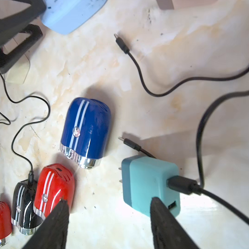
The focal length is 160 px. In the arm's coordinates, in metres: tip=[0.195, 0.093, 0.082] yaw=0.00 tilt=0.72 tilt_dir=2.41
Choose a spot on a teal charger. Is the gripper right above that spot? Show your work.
Teal charger: at (150, 182)
Going straight down, the gripper lands at: (140, 182)
Error right in the picture: about 0.008 m
Error up in the picture: about 0.002 m
Picture right, in the arm's axes = (cos(yaw), sin(yaw)) = (cos(0.00), sin(0.00)) = (1.000, 0.000)
Picture up, in the arm's axes = (-sin(yaw), cos(yaw)) = (0.000, 1.000)
Move = error right * picture right + error up * picture up = 0.008 * (1.000, 0.000) + 0.002 * (0.000, 1.000) = (0.008, 0.002) m
Target = tip + move = (0.195, 0.093) + (0.008, 0.002) = (0.203, 0.095) m
Length of the move = sqrt(0.008^2 + 0.002^2) = 0.008 m
Lined up (within 0.02 m)? 0.008 < 0.02, so yes
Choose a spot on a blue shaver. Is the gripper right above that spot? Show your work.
Blue shaver: at (88, 130)
Going straight down, the gripper lands at: (140, 182)
Error right in the picture: about -0.057 m
Error up in the picture: about 0.040 m
Picture right, in the arm's axes = (cos(yaw), sin(yaw)) = (cos(0.00), sin(0.00)) = (1.000, 0.000)
Picture up, in the arm's axes = (-sin(yaw), cos(yaw)) = (0.000, 1.000)
Move = error right * picture right + error up * picture up = -0.057 * (1.000, 0.000) + 0.040 * (0.000, 1.000) = (-0.057, 0.040) m
Target = tip + move = (0.195, 0.093) + (-0.057, 0.040) = (0.138, 0.133) m
Length of the move = sqrt((-0.057)^2 + 0.040^2) = 0.070 m
Lined up (within 0.02 m)? 0.070 >= 0.02, so no
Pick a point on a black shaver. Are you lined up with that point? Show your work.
Black shaver: at (23, 202)
Going straight down, the gripper lands at: (140, 182)
Error right in the picture: about -0.185 m
Error up in the picture: about -0.067 m
Picture right, in the arm's axes = (cos(yaw), sin(yaw)) = (cos(0.00), sin(0.00)) = (1.000, 0.000)
Picture up, in the arm's axes = (-sin(yaw), cos(yaw)) = (0.000, 1.000)
Move = error right * picture right + error up * picture up = -0.185 * (1.000, 0.000) + (-0.067) * (0.000, 1.000) = (-0.185, -0.067) m
Target = tip + move = (0.195, 0.093) + (-0.185, -0.067) = (0.010, 0.026) m
Length of the move = sqrt((-0.185)^2 + (-0.067)^2) = 0.197 m
Lined up (within 0.02 m)? 0.197 >= 0.02, so no
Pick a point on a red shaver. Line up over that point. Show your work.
Red shaver: at (54, 187)
Going straight down, the gripper lands at: (140, 182)
Error right in the picture: about -0.115 m
Error up in the picture: about -0.031 m
Picture right, in the arm's axes = (cos(yaw), sin(yaw)) = (cos(0.00), sin(0.00)) = (1.000, 0.000)
Picture up, in the arm's axes = (-sin(yaw), cos(yaw)) = (0.000, 1.000)
Move = error right * picture right + error up * picture up = -0.115 * (1.000, 0.000) + (-0.031) * (0.000, 1.000) = (-0.115, -0.031) m
Target = tip + move = (0.195, 0.093) + (-0.115, -0.031) = (0.080, 0.062) m
Length of the move = sqrt((-0.115)^2 + (-0.031)^2) = 0.119 m
Lined up to begin with (within 0.02 m)? 0.119 >= 0.02, so no
